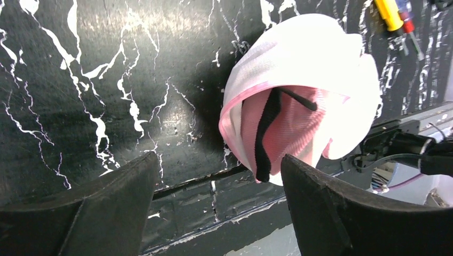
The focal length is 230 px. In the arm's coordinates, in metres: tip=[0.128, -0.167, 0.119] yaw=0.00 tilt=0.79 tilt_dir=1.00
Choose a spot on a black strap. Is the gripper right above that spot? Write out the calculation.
Black strap: at (272, 106)
Where the gripper would land: (170, 125)
Error right in the picture: about 0.058 m
Error up in the picture: about 0.027 m
Picture right, in the arm's axes = (cos(yaw), sin(yaw)) = (cos(0.00), sin(0.00)) = (1.000, 0.000)
Picture up, in the arm's axes = (-sin(yaw), cos(yaw)) = (0.000, 1.000)
Move = error right * picture right + error up * picture up = 0.058 * (1.000, 0.000) + 0.027 * (0.000, 1.000) = (0.058, 0.027) m
New position = tip + move = (0.128, -0.167) + (0.058, 0.027) = (0.186, -0.140) m
Length of the move = sqrt(0.058^2 + 0.027^2) = 0.064 m
Lined up (within 0.02 m)? 0.064 >= 0.02, so no
